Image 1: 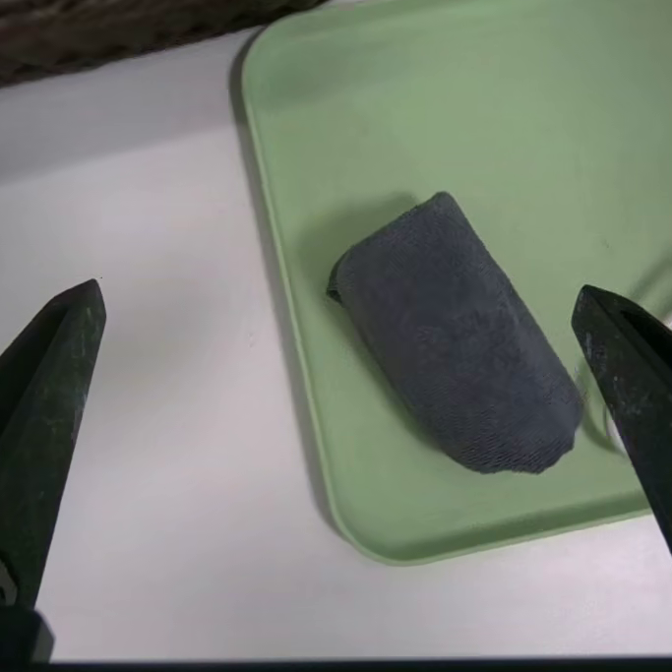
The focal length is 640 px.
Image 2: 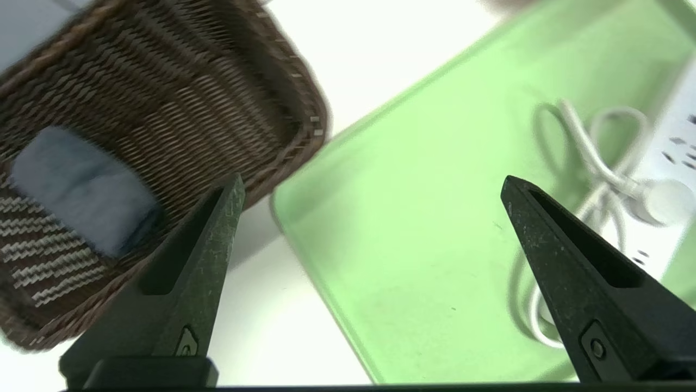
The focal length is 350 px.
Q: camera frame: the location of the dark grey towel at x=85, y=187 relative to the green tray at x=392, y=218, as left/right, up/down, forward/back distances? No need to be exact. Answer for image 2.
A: 265 mm left / 28 mm up / 17 mm back
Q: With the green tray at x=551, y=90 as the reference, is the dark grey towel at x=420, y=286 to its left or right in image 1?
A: left
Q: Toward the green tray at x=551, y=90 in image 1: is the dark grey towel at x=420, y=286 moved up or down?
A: up
